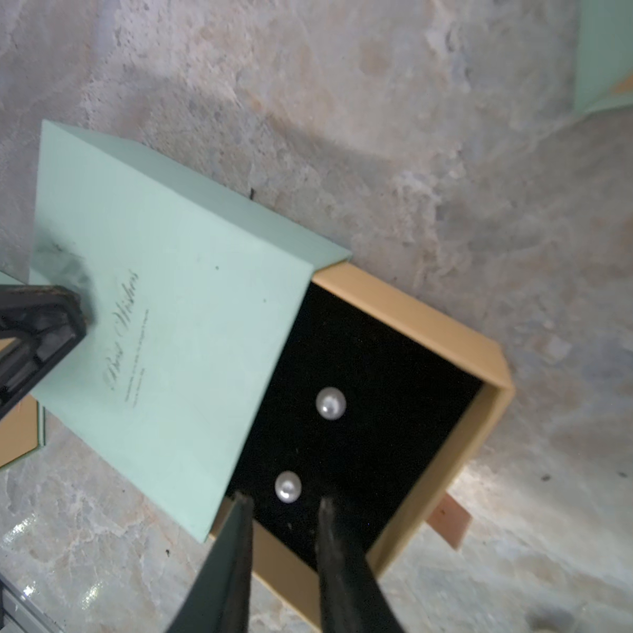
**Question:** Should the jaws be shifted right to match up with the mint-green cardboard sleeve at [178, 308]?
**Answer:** No

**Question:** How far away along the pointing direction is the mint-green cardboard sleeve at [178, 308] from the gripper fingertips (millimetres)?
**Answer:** 27 millimetres

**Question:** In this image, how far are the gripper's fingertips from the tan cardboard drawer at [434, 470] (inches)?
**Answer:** 1.5 inches

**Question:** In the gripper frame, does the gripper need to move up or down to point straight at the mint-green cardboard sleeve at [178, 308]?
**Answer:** Up

